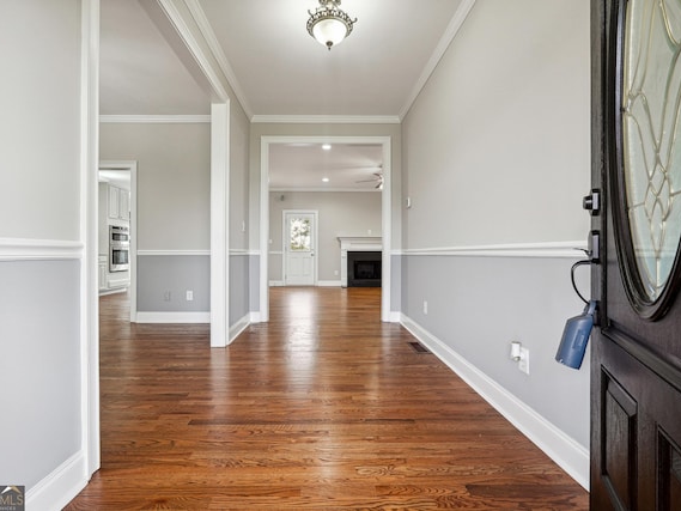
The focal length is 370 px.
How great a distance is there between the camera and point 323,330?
388 centimetres

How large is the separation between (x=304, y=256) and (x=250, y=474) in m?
8.06

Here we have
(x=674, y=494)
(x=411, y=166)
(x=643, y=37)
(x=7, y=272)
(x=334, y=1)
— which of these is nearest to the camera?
(x=674, y=494)

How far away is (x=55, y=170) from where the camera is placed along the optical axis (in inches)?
45.5

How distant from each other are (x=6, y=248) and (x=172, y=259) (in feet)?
11.4

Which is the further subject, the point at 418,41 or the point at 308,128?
the point at 308,128

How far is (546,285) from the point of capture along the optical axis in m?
1.56

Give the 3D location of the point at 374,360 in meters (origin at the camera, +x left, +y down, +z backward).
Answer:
(-0.25, 0.81, -2.80)

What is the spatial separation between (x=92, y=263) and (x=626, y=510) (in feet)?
5.48

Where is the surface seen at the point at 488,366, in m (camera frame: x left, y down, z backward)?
(-0.83, 0.63, -2.07)

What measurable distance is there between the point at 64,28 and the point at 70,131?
33 cm

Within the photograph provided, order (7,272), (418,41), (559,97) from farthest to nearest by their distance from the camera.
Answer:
1. (418,41)
2. (559,97)
3. (7,272)

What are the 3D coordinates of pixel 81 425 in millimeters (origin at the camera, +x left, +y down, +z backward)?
(930, 611, -1290)

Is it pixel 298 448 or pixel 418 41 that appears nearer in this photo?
pixel 298 448

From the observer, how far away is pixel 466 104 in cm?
241

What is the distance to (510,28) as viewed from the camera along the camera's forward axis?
185 centimetres

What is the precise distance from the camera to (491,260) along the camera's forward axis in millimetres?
2051

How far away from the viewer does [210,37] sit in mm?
2674

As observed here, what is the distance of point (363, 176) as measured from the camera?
781 cm

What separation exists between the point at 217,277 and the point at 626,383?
115 inches

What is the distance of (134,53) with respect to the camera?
293 cm

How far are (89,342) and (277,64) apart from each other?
2.70 meters

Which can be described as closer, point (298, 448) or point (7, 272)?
point (7, 272)
